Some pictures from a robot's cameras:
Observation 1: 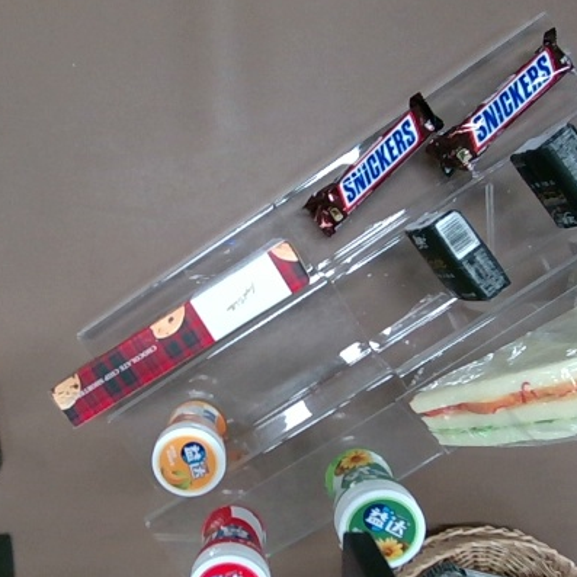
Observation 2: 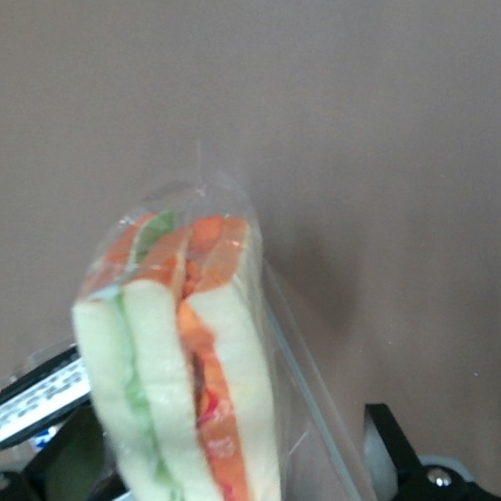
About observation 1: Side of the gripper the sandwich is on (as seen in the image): right
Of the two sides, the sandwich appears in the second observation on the left.
